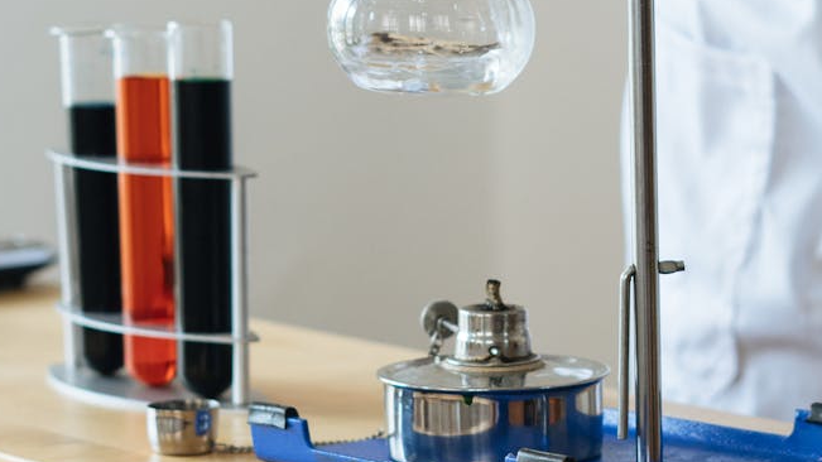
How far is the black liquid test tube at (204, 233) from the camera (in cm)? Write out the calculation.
Endpoints: (199, 24), (199, 394)
True span ≈ 16.8 cm
Apparent span = 394 − 24 = 370 px
Focal length ≈ 3470 px
Depth = focal length × true span ÷ apparent span = 3470 × 16.8 ÷ 370 = 157.6 cm
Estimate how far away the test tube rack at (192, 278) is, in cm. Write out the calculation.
Endpoints: (141, 165), (141, 407)
True span ≈ 11.1 cm
Apparent span = 407 − 165 = 242 px
Depth = focal length × true span ÷ apparent span = 3470 × 11.1 ÷ 242 = 159.2 cm
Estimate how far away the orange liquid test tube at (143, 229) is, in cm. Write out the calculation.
Endpoints: (141, 30), (152, 388)
True span ≈ 16.7 cm
Apparent span = √((152 − 141)² + (388 − 30)²) = 358 px
Depth = focal length × true span ÷ apparent span = 3470 × 16.7 ÷ 358 = 161.9 cm
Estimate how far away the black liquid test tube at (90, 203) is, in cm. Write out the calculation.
Endpoints: (83, 29), (109, 377)
True span ≈ 16.6 cm
Apparent span = √((109 − 83)² + (377 − 29)²) = 349 px
Depth = focal length × true span ÷ apparent span = 3470 × 16.6 ÷ 349 = 165.0 cm
